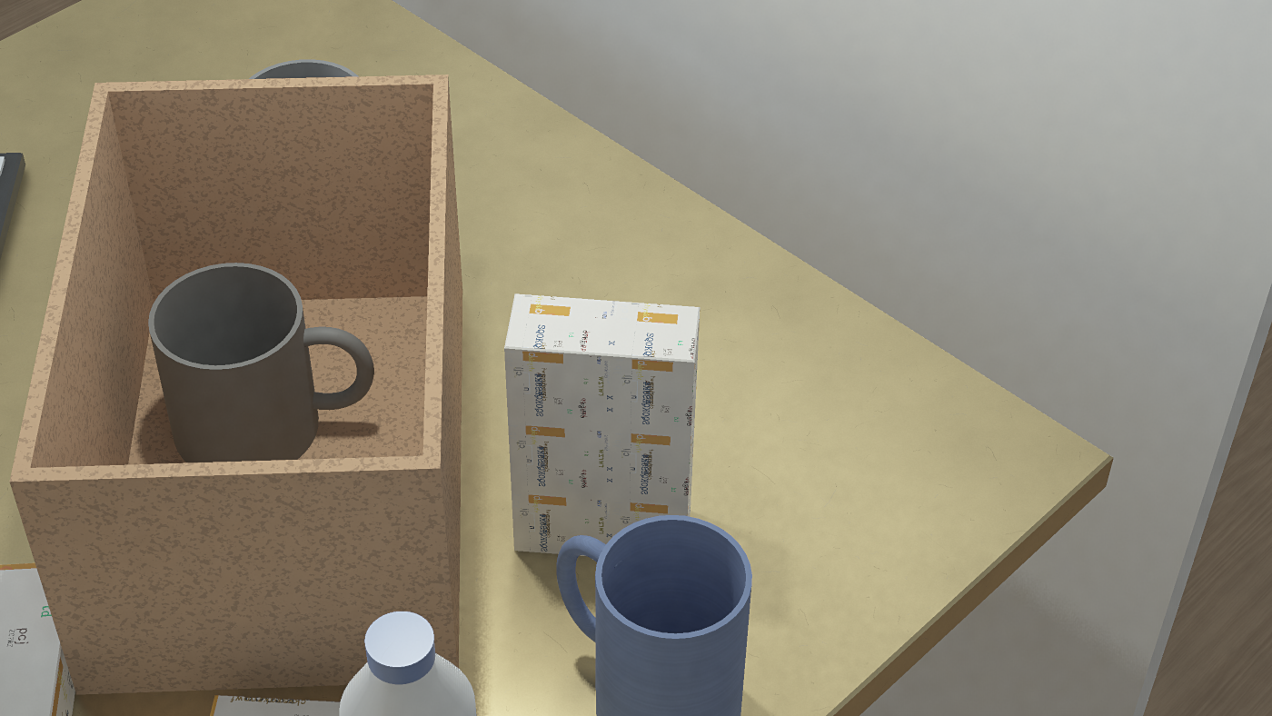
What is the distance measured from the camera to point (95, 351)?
110.7cm

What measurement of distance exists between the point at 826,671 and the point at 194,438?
0.377 metres

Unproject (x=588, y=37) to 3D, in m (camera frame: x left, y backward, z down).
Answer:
(0.037, -1.588, -0.248)

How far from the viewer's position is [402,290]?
1280mm

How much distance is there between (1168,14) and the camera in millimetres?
1171

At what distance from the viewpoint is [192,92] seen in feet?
3.810

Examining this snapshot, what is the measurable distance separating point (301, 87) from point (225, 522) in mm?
294

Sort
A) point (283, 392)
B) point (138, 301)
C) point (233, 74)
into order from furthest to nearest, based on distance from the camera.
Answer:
point (233, 74) → point (138, 301) → point (283, 392)

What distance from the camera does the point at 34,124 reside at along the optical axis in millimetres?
1404

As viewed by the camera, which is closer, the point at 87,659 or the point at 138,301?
the point at 87,659

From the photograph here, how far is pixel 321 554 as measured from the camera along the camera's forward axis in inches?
39.49

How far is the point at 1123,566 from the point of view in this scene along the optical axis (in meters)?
1.457

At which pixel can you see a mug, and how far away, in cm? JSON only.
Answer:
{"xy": [253, 391], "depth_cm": 112.9}

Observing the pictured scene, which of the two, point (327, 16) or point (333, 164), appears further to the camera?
point (327, 16)

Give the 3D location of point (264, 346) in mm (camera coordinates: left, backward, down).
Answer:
(220, -1213, -7)

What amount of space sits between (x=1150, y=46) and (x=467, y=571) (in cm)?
49.8

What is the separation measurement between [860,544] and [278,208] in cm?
39.9

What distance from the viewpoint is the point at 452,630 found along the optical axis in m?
1.052
